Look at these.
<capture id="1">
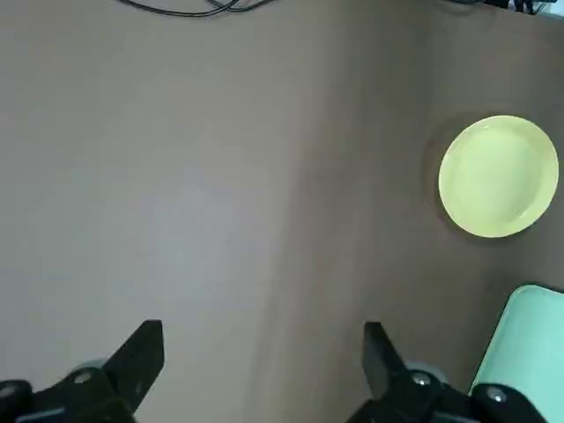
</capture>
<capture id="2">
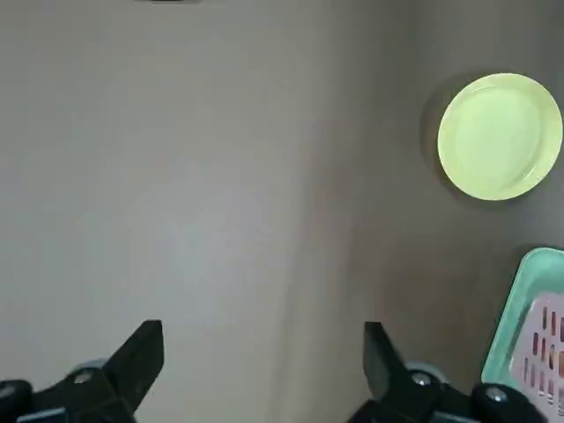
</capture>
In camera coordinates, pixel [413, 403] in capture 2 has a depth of 9 cm.
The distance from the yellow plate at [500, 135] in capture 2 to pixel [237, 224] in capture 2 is 43 cm.
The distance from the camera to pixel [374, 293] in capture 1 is 56 cm.
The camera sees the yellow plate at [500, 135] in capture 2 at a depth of 52 cm.
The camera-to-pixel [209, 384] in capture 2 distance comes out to 58 cm.
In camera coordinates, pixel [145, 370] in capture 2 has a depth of 12 cm.
